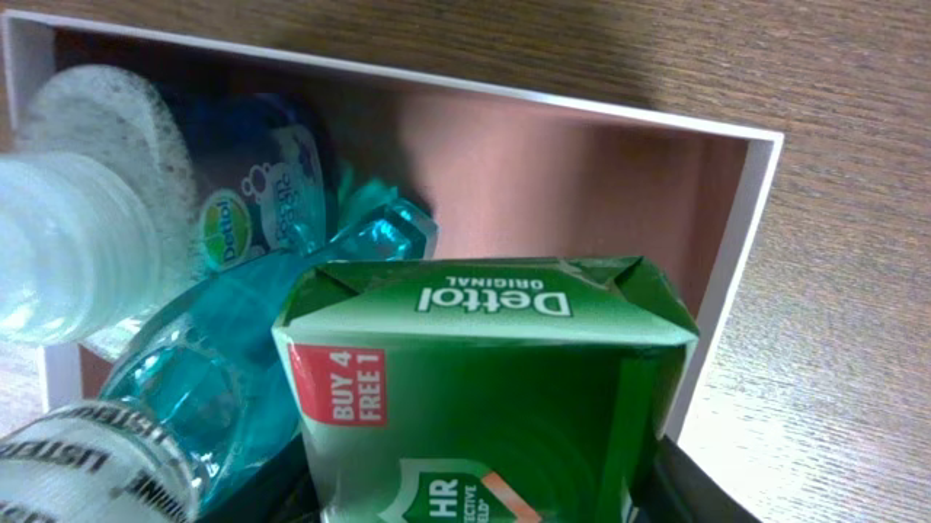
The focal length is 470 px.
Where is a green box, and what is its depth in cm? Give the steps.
Location: (486, 369)
Opposite edges: (295, 395), (675, 389)
Size in pixels = √((675 - 295)² + (395 - 389)²) = 380 px
Actual size ≈ 4.8 cm
Depth = focal length · actual size / size in pixels = 470 · 4.8 / 380 = 5.9 cm
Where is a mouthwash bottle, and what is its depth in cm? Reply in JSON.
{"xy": [140, 455], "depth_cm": 7.5}
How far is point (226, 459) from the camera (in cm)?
8.8
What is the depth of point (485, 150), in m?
0.201
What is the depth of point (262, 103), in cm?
17.0
